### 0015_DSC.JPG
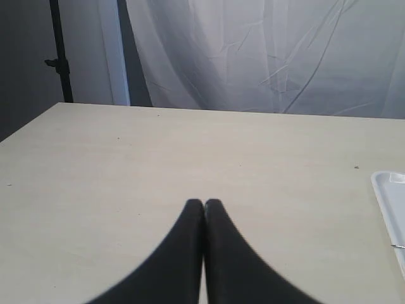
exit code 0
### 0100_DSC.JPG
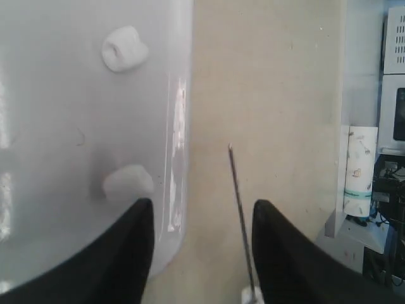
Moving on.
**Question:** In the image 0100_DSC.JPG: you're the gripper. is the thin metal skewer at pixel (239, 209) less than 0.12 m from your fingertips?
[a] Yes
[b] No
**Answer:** b

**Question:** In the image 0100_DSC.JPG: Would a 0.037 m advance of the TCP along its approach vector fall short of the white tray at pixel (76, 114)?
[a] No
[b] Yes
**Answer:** b

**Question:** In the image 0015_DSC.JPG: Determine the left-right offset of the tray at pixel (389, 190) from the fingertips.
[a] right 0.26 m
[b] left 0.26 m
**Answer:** a

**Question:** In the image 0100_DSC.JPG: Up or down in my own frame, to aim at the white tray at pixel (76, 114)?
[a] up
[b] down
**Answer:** a

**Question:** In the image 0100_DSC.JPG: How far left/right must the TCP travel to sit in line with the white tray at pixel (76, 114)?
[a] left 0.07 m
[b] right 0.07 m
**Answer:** a

